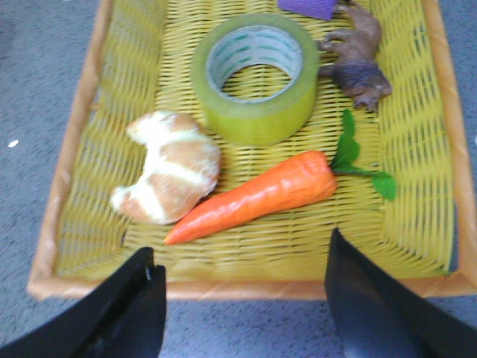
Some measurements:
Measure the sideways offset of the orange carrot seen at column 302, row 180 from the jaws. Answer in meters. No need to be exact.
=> right 0.05
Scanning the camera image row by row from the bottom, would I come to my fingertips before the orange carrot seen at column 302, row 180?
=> Yes.
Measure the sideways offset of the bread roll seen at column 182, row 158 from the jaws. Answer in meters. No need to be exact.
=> left 0.05
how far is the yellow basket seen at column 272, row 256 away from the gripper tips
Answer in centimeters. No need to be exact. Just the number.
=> 18
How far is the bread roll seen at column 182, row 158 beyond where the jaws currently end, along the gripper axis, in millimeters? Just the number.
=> 169
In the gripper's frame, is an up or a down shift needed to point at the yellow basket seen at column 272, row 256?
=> down
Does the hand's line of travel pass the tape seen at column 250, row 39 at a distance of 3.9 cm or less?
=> No.
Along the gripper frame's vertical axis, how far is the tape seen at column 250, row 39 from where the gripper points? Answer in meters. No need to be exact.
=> up 0.06
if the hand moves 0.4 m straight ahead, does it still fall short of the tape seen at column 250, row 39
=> No.
